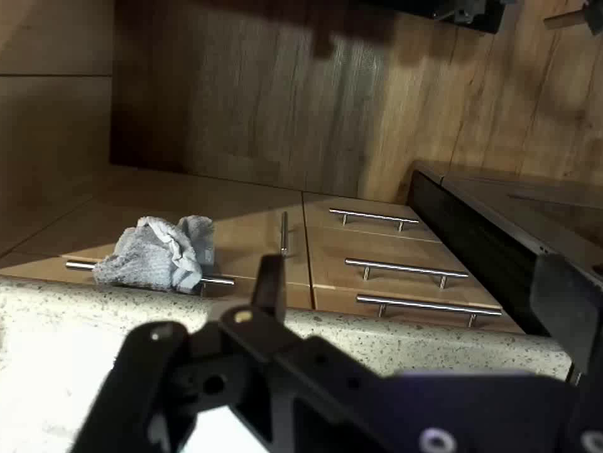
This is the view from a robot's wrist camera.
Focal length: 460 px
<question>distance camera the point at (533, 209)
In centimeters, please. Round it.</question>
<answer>I'd estimate 86 centimeters.</answer>
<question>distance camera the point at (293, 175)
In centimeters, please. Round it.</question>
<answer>The depth is 134 centimeters.</answer>
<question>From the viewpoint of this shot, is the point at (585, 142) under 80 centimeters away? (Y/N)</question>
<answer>N</answer>
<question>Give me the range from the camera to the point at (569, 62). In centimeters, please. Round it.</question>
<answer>I'd say 127 centimeters.</answer>
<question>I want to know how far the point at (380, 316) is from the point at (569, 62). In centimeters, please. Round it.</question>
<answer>Somewhere around 111 centimeters.</answer>
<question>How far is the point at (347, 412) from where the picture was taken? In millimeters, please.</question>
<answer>That's 77 millimeters.</answer>
